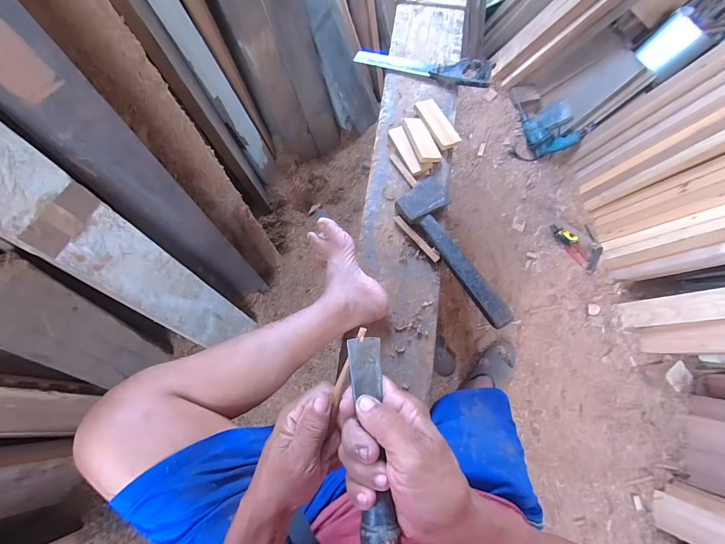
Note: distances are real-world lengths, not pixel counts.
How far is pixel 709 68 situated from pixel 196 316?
158.1 cm

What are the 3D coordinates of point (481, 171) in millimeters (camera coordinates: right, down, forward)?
(503, -425, 1440)

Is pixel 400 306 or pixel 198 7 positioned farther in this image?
pixel 198 7

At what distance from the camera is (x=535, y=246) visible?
1.339 m

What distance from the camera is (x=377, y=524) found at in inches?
10.23

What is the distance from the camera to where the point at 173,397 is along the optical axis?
441 mm

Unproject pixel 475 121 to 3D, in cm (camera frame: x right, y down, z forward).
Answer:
(49.1, -65.3, 147.0)

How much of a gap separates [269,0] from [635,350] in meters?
1.618

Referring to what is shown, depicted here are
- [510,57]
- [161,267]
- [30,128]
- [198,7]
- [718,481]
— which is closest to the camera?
[30,128]

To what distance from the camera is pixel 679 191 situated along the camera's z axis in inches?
42.83

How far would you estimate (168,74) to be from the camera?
0.754 metres

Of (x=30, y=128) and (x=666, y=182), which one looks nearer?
(x=30, y=128)

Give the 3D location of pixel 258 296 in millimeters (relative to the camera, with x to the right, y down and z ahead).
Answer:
(-312, 73, 1021)

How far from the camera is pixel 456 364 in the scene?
1224 mm

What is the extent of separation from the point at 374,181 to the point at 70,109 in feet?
1.774

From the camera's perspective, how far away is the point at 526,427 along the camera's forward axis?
1.155 m

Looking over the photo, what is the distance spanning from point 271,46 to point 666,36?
1.372 m

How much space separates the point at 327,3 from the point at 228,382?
1181 mm

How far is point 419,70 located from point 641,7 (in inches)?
46.43

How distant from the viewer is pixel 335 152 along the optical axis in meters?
1.409

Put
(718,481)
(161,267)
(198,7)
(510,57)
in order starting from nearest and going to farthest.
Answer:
(161,267) < (198,7) < (718,481) < (510,57)

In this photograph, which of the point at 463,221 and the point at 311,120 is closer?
the point at 311,120

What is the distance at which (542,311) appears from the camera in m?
1.276
